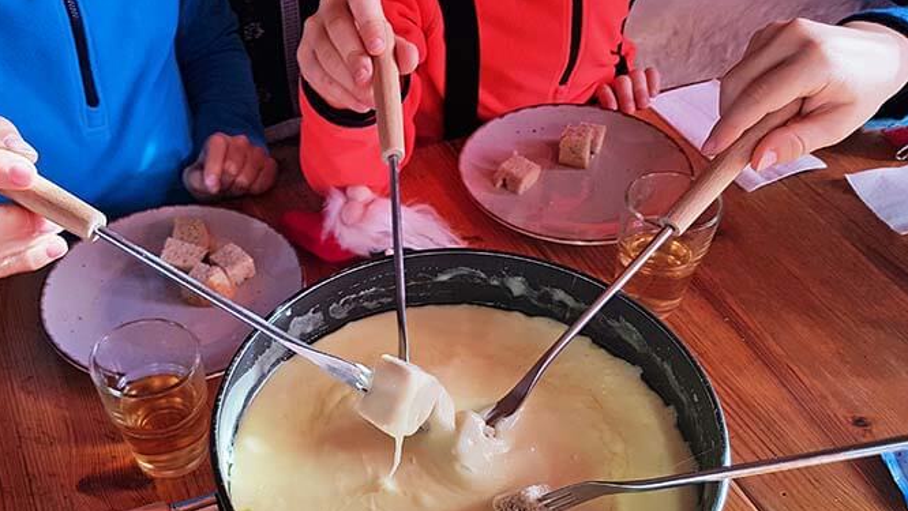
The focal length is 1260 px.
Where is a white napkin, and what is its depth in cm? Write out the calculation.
Pixel: (704, 117)
Opposite edges: (660, 93), (824, 168)
Apparent size = √((824 - 660)² + (168 - 93)²) = 180 px
True size ≈ 12.8 cm
Depth = focal length · true size / apparent size = 1260 · 12.8 / 180 = 89.6 cm
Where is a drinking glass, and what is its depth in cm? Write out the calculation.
Pixel: (156, 394)
Opposite edges: (130, 322), (183, 474)
Apparent size = √((183 - 130)² + (474 - 322)²) = 161 px
True size ≈ 8.4 cm
Depth = focal length · true size / apparent size = 1260 · 8.4 / 161 = 65.7 cm
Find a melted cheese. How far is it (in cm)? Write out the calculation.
Pixel: (456, 477)
Opposite edges: (235, 477), (693, 489)
Apparent size = √((693 - 235)² + (489 - 477)²) = 458 px
True size ≈ 20.6 cm
Depth = focal length · true size / apparent size = 1260 · 20.6 / 458 = 56.7 cm
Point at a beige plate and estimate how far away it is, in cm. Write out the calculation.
Pixel: (147, 293)
Opposite edges: (41, 304), (297, 263)
Apparent size = √((297 - 41)² + (304 - 263)²) = 259 px
True size ≈ 15.4 cm
Depth = focal length · true size / apparent size = 1260 · 15.4 / 259 = 74.9 cm
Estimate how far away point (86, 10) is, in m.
0.825
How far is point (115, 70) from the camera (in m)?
0.868
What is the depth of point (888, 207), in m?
0.801
